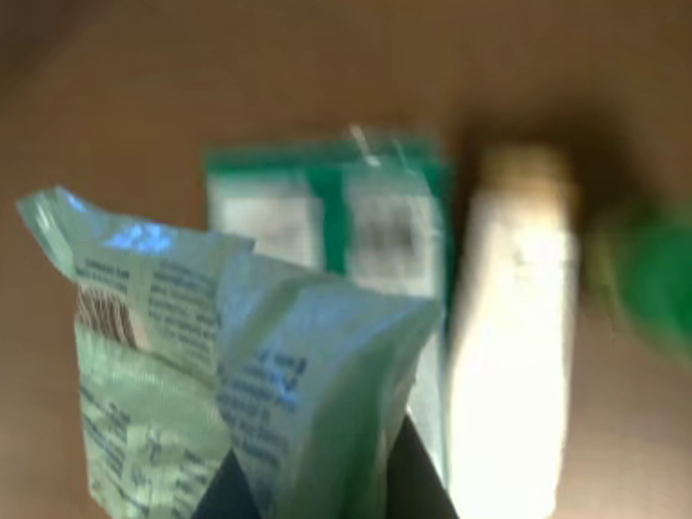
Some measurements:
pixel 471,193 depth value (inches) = 14
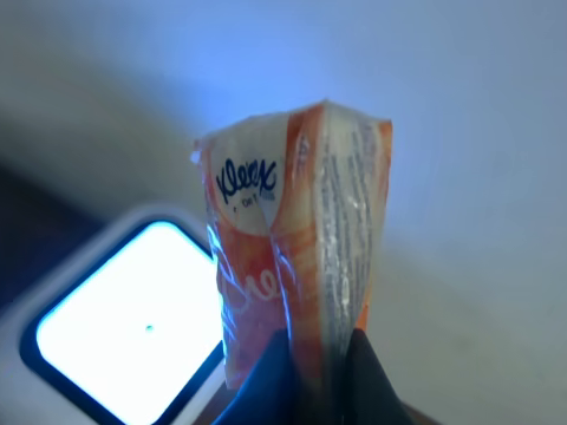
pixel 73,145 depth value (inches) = 9
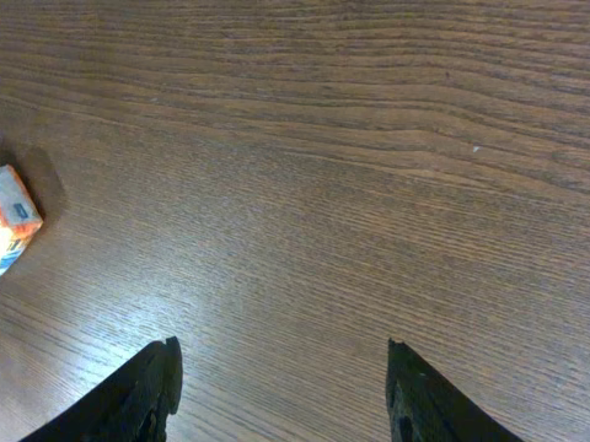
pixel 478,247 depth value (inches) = 6
